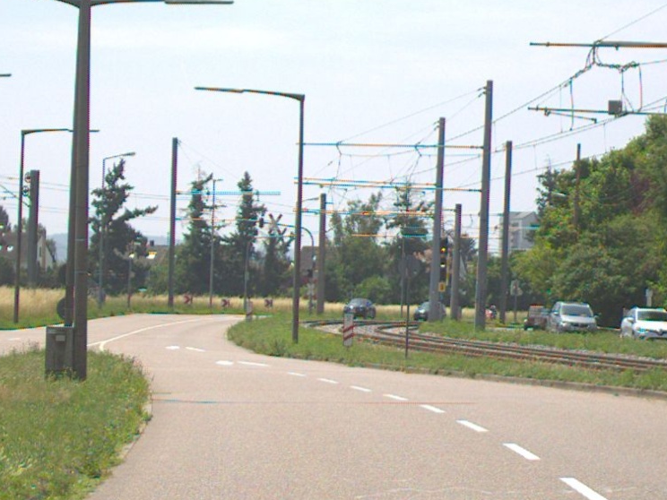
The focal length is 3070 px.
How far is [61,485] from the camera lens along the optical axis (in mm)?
22042

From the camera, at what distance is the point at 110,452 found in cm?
2615

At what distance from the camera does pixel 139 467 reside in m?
26.0

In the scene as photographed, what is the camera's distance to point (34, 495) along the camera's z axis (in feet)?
67.3

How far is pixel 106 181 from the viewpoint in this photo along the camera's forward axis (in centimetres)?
4768

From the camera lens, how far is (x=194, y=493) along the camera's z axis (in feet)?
74.5

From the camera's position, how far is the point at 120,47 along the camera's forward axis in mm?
47883
